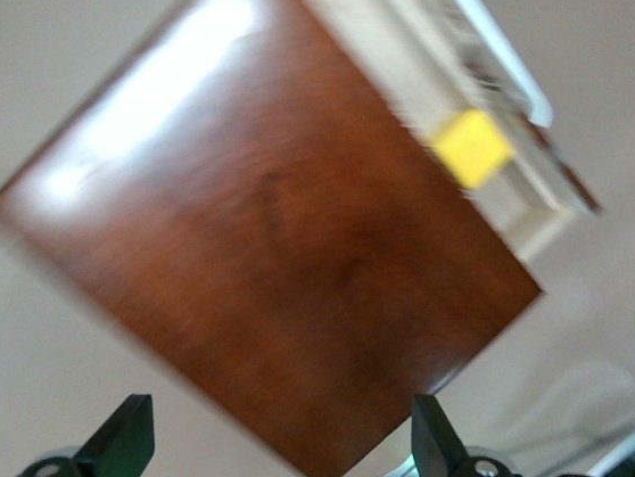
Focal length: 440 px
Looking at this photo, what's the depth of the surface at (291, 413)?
In this image, the depth of the surface at (291, 413) is roughly 35.3 centimeters.
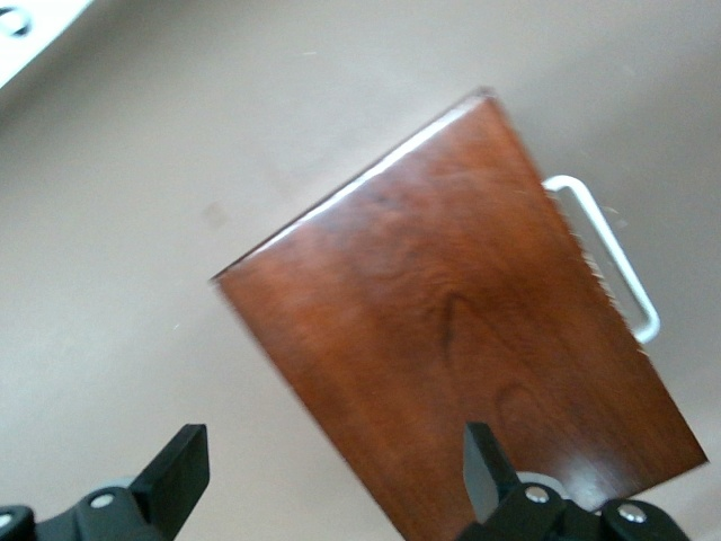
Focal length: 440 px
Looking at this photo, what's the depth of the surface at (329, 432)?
In this image, the depth of the surface at (329, 432) is roughly 37.2 centimeters.
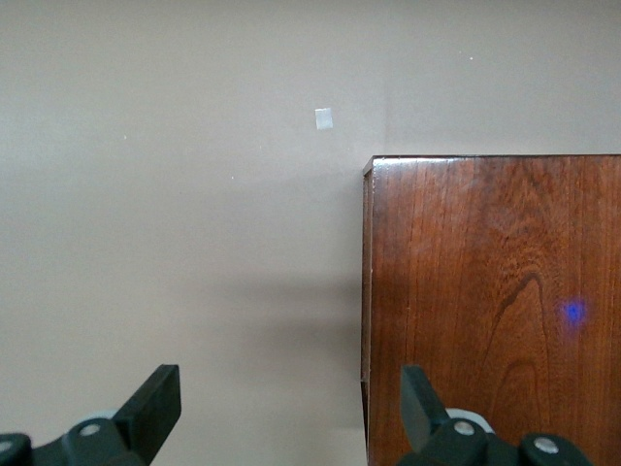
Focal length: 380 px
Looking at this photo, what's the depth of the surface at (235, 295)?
In this image, the depth of the surface at (235, 295) is roughly 60.4 centimeters.
